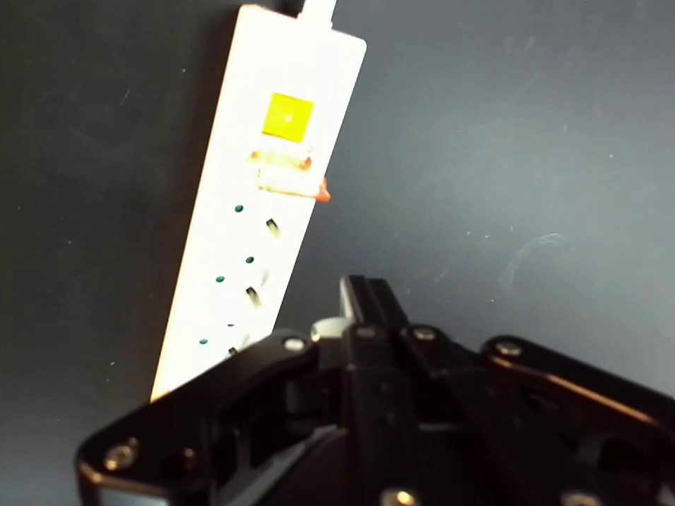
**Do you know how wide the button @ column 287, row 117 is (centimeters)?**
about 1.8cm

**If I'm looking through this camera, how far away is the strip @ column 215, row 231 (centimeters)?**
about 24.9cm

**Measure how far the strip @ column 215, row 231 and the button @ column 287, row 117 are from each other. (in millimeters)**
about 65mm

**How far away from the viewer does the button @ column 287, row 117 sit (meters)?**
about 0.222m

